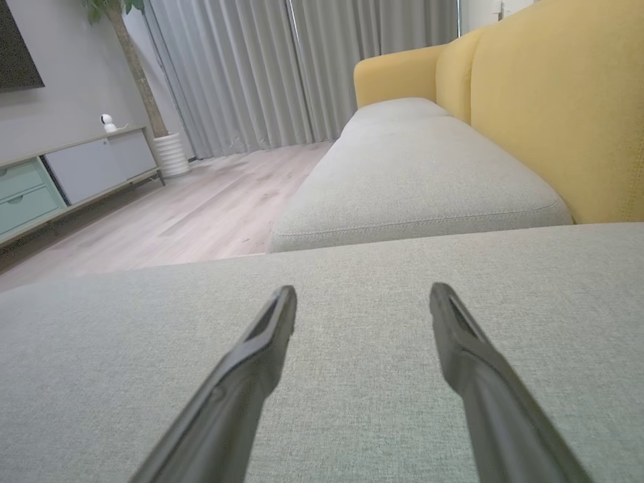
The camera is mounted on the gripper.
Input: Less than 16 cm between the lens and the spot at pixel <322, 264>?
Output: No
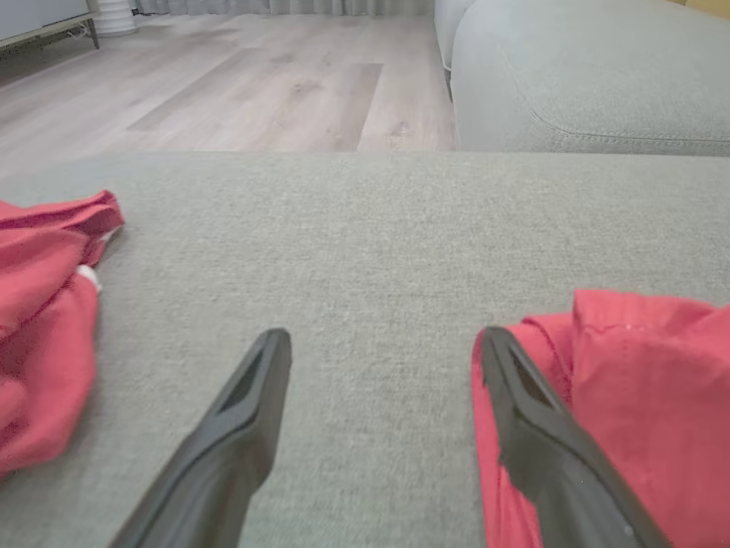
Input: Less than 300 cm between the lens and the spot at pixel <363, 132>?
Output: Yes
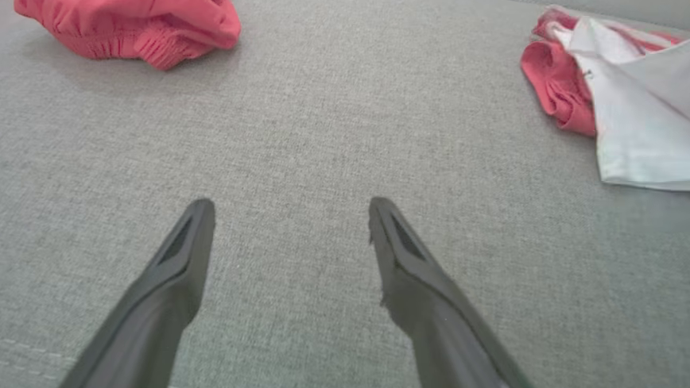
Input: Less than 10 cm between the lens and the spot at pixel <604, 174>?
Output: No
